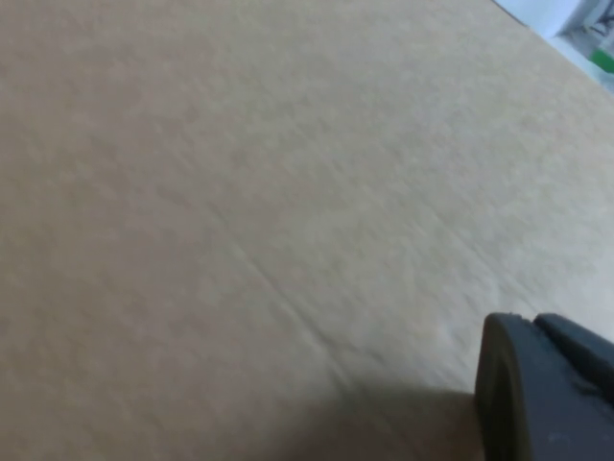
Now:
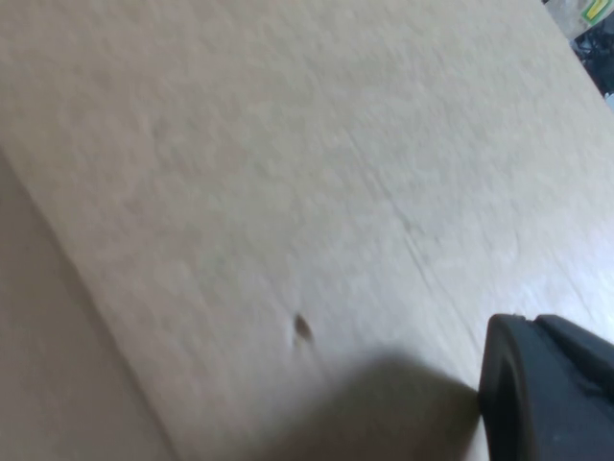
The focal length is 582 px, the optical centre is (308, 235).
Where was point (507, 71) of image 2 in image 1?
[531, 167]
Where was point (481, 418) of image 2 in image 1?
on the gripper
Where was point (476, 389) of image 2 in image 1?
on the gripper
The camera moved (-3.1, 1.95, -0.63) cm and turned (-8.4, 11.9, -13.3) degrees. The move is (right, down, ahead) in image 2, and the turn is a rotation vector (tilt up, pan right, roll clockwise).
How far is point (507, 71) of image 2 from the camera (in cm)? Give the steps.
Match in image 1: (531, 167)
Lens distortion: small
Corrected for the turn = (531, 167) rotated by (8.4, -11.9, 13.3) degrees = (424, 124)
Disparity in x = 424 − 507 = -83 px
Pixels from centre = 424 − 308 = 116 px
Depth = (focal length × move right − pixels from centre × move ahead) ÷ disparity = (582 × (-3.1) − 116 × (-0.63)) ÷ (-83) = (-1804.2 − (-73.08)) ÷ (-83) = -1731.12 ÷ (-83) = 20.9 cm
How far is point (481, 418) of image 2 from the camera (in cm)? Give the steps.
Match in image 1: it moves with the camera, so can't triangulate
Depth by eye ≈ 11.5 cm
